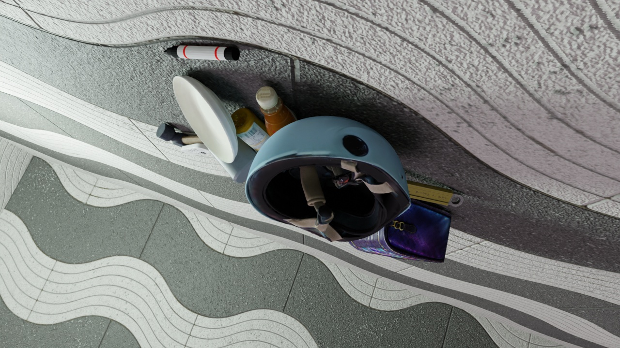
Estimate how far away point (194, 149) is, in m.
1.099
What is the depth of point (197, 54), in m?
0.655
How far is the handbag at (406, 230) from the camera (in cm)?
104.0
